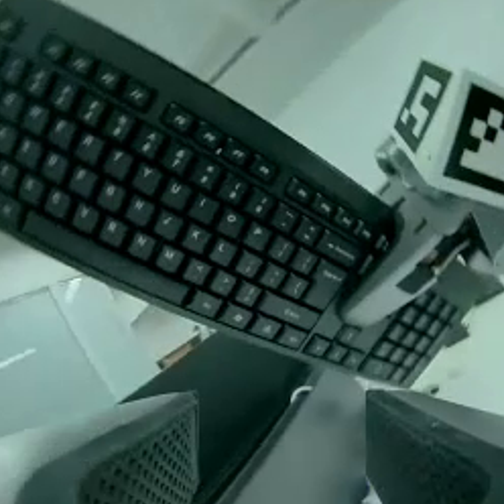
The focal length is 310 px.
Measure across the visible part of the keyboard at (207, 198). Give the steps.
True size ≈ 12.9 cm
Edges: (151, 301), (254, 114)
Size in the image = √((254 − 151)² + (301 − 114)²) = 213 px
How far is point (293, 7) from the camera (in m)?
2.642
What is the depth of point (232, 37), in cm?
276.3
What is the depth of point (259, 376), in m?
0.735
